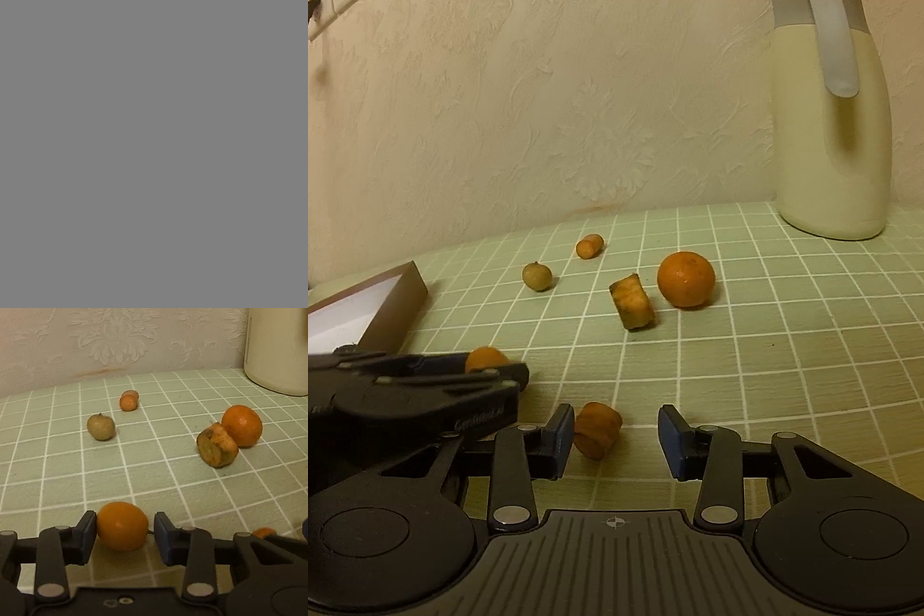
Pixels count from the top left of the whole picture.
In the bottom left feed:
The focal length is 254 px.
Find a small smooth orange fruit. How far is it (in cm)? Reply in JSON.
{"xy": [122, 526], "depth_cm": 13.7}
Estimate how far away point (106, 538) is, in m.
0.139
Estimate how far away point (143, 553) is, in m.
0.156
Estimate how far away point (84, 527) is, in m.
0.120
